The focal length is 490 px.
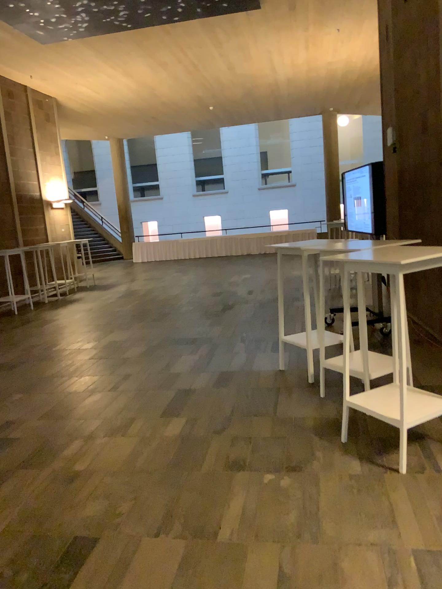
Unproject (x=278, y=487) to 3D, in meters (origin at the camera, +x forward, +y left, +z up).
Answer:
(2.63, -0.31, -1.07)

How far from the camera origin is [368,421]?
3.37 m

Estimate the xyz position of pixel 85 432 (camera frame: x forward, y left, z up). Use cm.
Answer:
(354, 98, -105)

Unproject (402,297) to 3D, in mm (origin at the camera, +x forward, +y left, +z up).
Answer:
(2928, -1095, -53)

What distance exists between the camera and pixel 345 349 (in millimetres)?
3500

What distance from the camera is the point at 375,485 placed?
257cm

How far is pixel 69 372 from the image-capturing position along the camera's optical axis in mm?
4945

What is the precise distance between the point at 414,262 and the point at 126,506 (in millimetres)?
1993

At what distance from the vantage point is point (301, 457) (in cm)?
293

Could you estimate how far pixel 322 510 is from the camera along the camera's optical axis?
2.39 meters

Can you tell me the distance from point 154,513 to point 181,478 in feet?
1.10

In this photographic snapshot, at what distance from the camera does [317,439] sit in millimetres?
3148

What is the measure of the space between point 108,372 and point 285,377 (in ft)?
5.82

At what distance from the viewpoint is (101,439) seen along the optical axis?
341cm

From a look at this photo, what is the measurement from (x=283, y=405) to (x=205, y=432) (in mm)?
704

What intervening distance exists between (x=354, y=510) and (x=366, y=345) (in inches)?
52.5

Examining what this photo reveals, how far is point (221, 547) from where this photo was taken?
2.20 meters

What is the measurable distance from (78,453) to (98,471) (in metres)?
0.34
